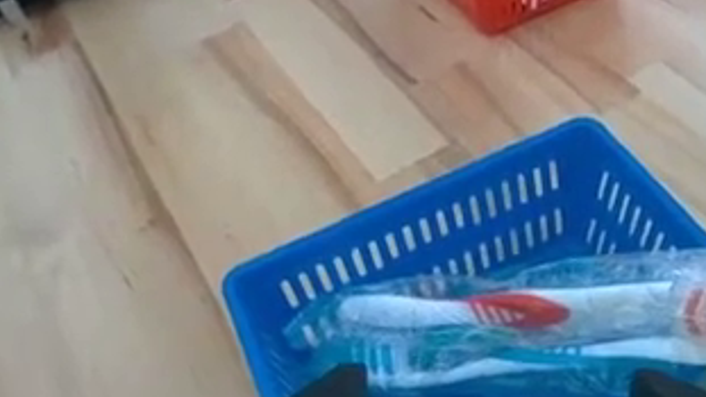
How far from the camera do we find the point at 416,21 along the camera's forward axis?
1.460 feet

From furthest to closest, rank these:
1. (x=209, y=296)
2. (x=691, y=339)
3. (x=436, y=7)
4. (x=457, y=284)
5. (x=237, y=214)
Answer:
(x=436, y=7)
(x=237, y=214)
(x=209, y=296)
(x=457, y=284)
(x=691, y=339)

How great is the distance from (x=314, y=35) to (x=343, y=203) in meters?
0.141

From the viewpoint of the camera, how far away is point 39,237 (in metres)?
0.387

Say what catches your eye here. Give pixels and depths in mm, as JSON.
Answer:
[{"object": "wrapped red-and-white toothbrush", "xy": [598, 318], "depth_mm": 207}]

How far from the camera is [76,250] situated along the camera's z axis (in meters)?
0.375

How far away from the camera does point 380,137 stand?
1.259 feet

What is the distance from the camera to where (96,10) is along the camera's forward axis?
1.727 ft

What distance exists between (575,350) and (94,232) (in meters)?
0.257

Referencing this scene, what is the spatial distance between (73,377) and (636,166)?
0.804 ft

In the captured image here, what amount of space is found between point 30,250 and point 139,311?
0.080m

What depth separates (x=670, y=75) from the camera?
369 mm

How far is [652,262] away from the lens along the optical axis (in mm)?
198

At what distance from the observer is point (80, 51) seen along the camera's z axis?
49.5cm

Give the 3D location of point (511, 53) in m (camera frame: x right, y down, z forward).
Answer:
(0.088, -0.079, 0.407)

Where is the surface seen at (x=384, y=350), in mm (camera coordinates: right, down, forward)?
(12, 53, 256)

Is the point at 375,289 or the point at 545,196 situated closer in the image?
the point at 375,289

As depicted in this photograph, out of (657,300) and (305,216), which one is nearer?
(657,300)
